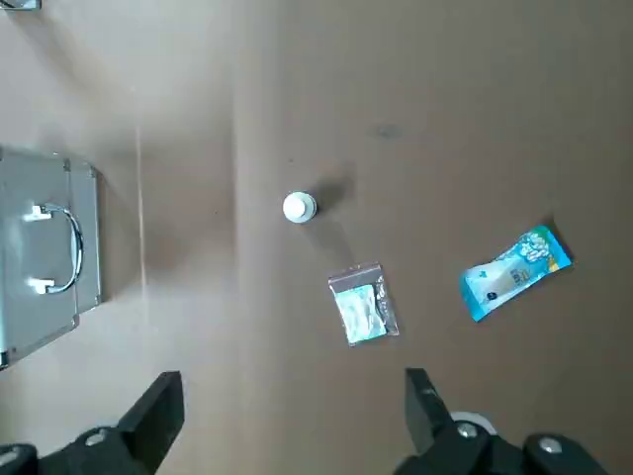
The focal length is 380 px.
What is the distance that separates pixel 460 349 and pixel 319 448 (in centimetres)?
30.2

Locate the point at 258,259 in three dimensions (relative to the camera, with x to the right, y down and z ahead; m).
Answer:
(-0.101, 0.035, 0.652)

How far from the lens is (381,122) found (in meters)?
0.613

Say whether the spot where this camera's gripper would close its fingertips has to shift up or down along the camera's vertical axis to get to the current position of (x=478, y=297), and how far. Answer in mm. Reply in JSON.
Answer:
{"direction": "down", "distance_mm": 40}

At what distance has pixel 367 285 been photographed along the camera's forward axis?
2.096 ft

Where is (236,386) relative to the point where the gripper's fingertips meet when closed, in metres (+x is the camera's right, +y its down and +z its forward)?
(-0.135, 0.207, 0.522)

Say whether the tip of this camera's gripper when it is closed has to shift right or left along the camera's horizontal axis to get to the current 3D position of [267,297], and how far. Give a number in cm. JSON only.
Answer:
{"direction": "left", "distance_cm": 7.8}

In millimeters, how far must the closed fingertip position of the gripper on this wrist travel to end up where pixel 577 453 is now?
97

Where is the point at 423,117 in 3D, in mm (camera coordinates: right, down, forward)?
(168, -194, 607)

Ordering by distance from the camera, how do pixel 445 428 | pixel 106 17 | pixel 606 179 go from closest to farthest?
pixel 445 428, pixel 606 179, pixel 106 17

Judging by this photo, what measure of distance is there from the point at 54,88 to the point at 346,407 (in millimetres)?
746

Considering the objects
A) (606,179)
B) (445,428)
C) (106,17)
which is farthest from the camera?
(106,17)

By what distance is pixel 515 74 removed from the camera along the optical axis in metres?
0.590

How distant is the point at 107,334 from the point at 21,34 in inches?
21.17

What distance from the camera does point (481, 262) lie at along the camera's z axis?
621 millimetres

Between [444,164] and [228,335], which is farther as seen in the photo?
[228,335]

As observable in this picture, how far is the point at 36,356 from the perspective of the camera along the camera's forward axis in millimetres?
704

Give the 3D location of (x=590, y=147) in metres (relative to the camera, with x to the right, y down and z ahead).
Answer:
(0.425, -0.142, 0.591)

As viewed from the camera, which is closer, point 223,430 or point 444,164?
point 444,164

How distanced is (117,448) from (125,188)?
650mm

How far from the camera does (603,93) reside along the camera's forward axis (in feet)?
1.910

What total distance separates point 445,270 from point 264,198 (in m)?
0.322

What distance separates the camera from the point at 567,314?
24.33 inches

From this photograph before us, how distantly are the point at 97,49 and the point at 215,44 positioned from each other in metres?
0.204

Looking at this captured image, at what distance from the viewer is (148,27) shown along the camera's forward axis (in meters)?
0.630

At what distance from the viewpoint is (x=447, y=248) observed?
62.4 centimetres

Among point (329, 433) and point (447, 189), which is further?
point (329, 433)
